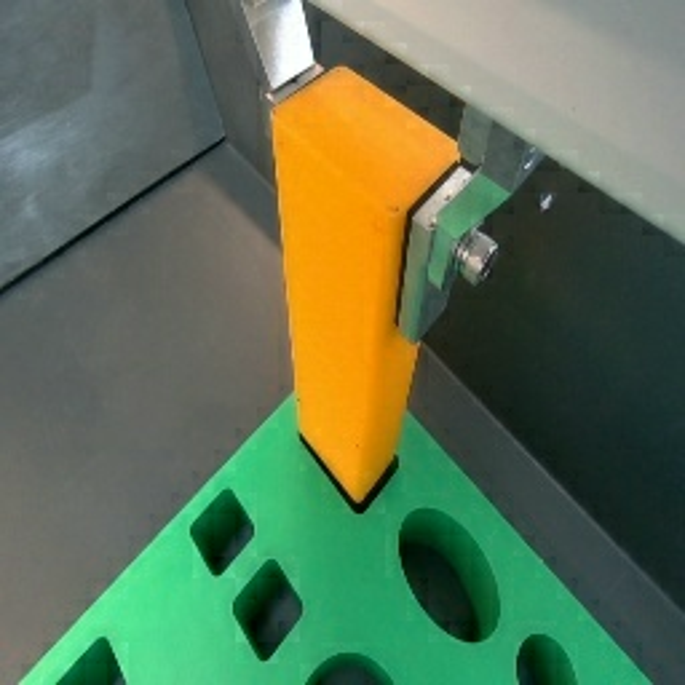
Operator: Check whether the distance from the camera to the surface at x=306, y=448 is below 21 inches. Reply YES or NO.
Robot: YES
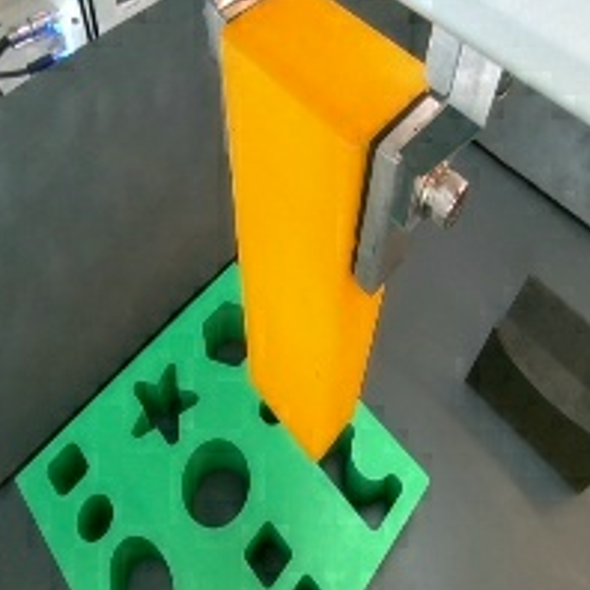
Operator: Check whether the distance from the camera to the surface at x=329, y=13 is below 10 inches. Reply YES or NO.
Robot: YES
